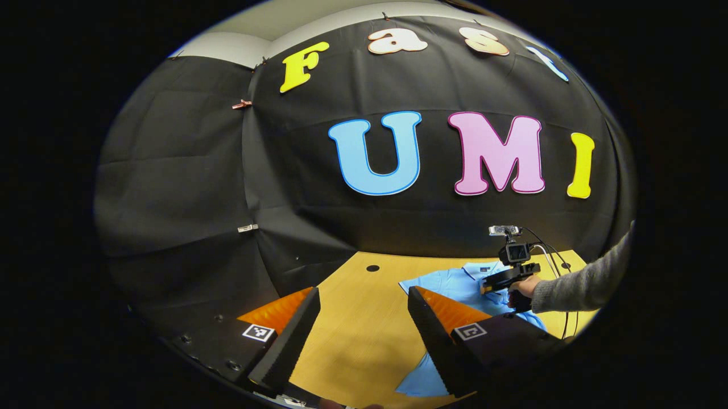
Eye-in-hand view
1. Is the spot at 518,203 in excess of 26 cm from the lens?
yes
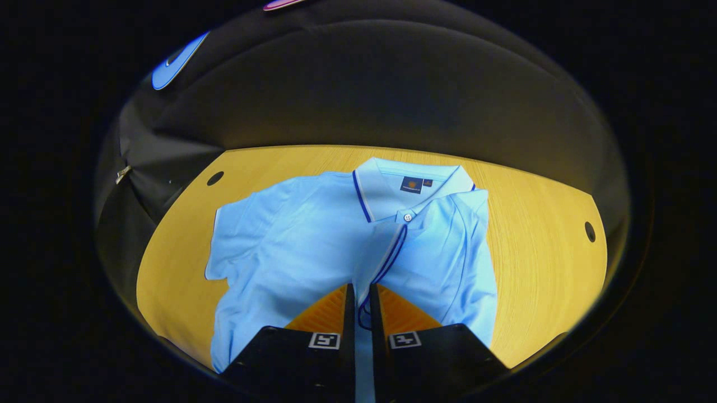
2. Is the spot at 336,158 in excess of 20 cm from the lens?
yes
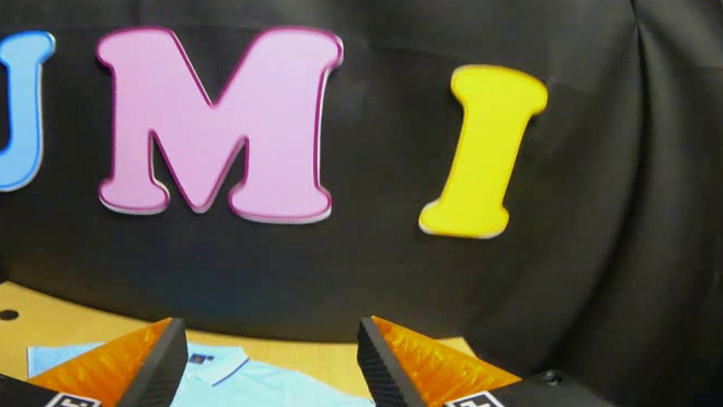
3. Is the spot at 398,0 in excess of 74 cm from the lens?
no
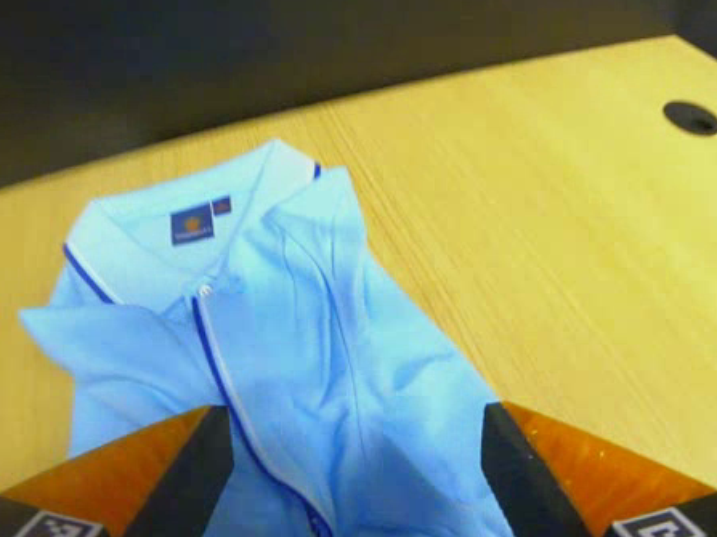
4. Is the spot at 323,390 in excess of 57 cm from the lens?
no
